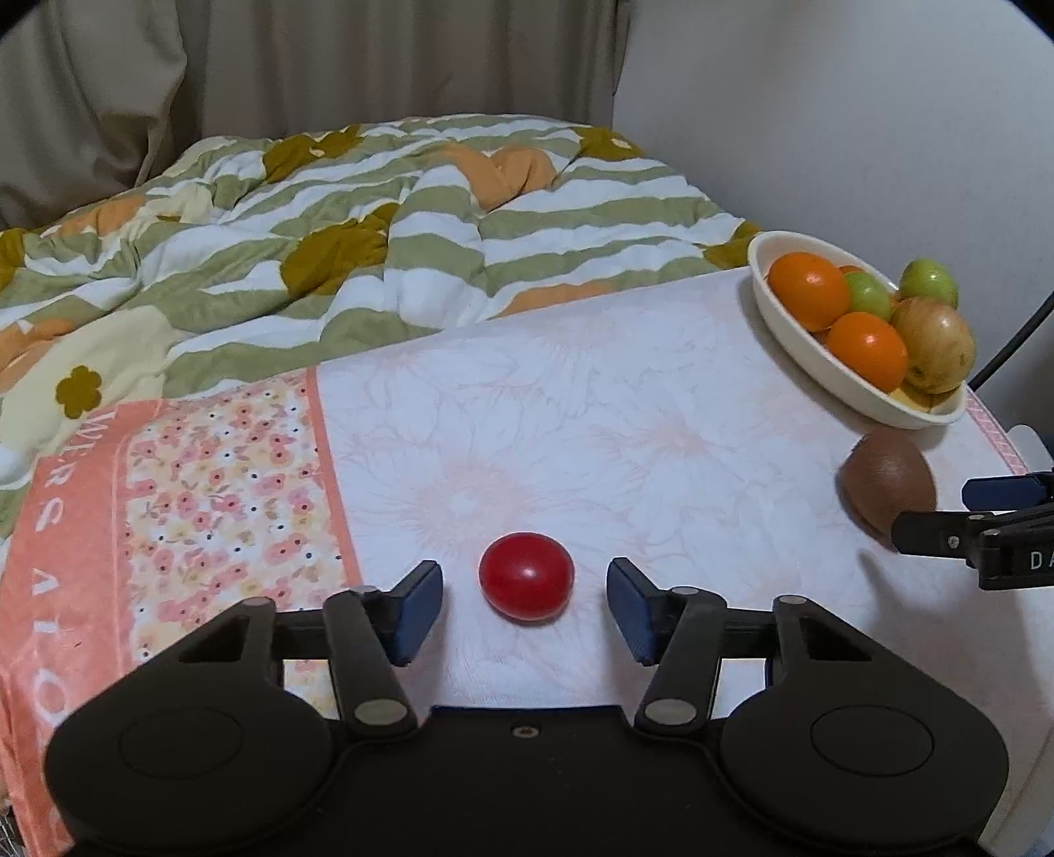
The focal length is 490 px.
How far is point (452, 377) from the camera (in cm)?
24.0
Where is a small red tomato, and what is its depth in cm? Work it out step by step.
Position in the image: (526, 575)
Edge pixels: (478, 578), (574, 578)
Span in the image = 574 − 478 = 96 px
Real span ≈ 3.3 cm
Distance from the camera = focal length × real span ÷ span in the image = 490 × 3.3 ÷ 96 = 16.8 cm
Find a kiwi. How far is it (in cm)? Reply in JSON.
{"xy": [887, 478], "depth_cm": 19.6}
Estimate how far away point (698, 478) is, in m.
0.22
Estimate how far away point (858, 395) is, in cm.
23.8
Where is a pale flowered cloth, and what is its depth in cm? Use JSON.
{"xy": [593, 429], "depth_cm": 23.1}
